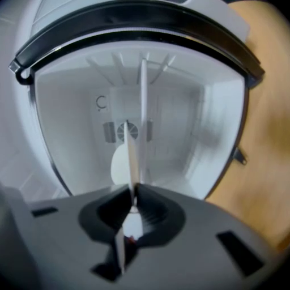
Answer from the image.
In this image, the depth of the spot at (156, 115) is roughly 30.4 centimeters.
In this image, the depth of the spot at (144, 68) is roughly 10.8 centimeters.
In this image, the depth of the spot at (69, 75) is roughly 9.1 centimeters.
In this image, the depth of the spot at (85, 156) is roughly 23.3 centimeters.
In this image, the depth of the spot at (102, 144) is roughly 32.8 centimeters.
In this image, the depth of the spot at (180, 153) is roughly 39.0 centimeters.
